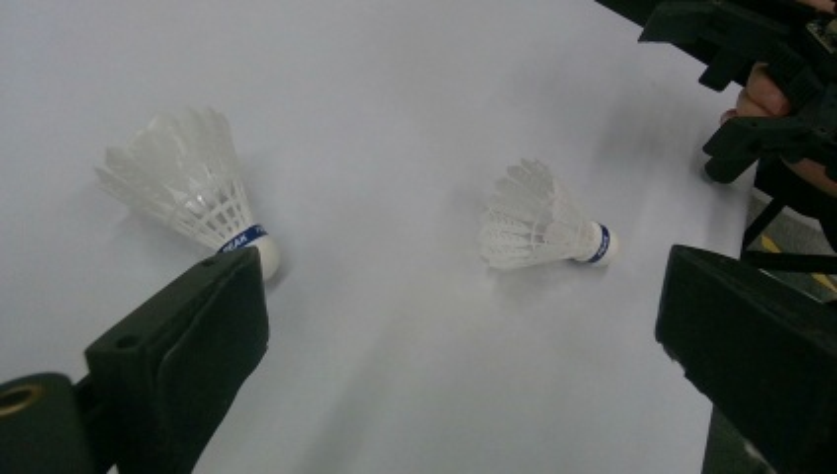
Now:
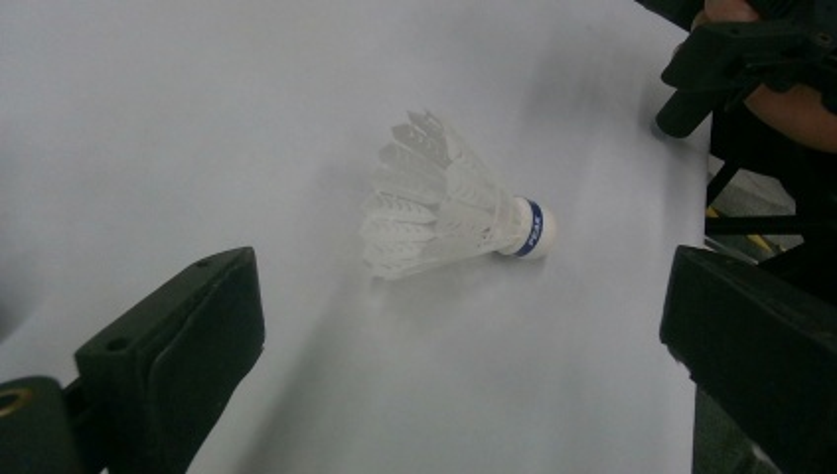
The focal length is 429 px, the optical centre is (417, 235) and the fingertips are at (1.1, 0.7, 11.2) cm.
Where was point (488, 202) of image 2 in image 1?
[573, 223]
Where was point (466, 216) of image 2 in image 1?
[555, 231]
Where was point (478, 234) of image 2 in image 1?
[562, 245]
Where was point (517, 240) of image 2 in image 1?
[590, 251]
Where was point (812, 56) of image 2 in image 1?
[814, 141]
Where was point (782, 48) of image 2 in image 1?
[792, 135]
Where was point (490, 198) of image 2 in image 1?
[575, 220]
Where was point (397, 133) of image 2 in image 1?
[510, 171]
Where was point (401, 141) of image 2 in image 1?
[512, 176]
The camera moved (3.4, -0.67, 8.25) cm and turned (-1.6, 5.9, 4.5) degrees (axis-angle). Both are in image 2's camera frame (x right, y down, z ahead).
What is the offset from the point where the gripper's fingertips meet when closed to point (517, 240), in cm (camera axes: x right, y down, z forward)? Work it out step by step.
Match in image 1: (590, 251)
Lens distortion: small
Corrected for the turn = (590, 251) rotated by (1.6, -5.9, -4.5) degrees = (541, 227)
Parallax in x = 541 − 517 = 24 px
Pixels from centre = 541 − 417 = 124 px
Depth = (focal length × move right − pixels from centre × move ahead) / parallax = (429 × 3.4 − 124 × 8.25) / 24 = (1458.6 − 1023) / 24 = 435.6 / 24 = 18.2 cm
Right of the camera = (x − centre x) × depth / focal length = (517 − 417) × 18.2 / 429 = 4.2 cm
Down from the camera = (y − centre y) × depth / focal length = (240 − 235) × 18.2 / 429 = 0.2 cm
From the fingertips = (right, down, depth) − fingertips = (4.2, 0.2, 18.2) − (1.1, 0.7, 11.2) = (3.1, -0.5, 7.0) cm
Would closing now pinch that exact spot? no
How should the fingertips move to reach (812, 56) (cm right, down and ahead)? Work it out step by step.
Match in image 1: (814, 141)
Lens distortion: small
Corrected for the turn = (814, 141) rotated by (1.6, -5.9, -4.5) degrees = (733, 110)
Parallax in x = 733 − 812 = -79 px
Pixels from centre = 733 − 417 = 316 px
Depth = (focal length × move right − pixels from centre × move ahead) / parallax = (429 × 3.4 − 316 × 8.25) / (-79) = (1458.6 − 2607) / (-79) = -1148.4 / (-79) = 14.5 cm
Right of the camera ≈ 13.5 cm
Down from the camera ≈ -6.2 cm
From the fingertips = (right, down, depth) − fingertips = (13.5, -6.2, 14.5) − (1.1, 0.7, 11.2) = (12.4, -6.9, 3.3) cm
Would closing now pinch that exact spot? no
